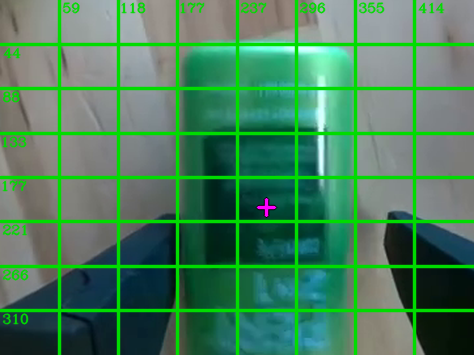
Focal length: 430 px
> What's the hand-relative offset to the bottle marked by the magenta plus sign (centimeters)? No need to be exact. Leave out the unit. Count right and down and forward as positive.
[-1, -2, -2]
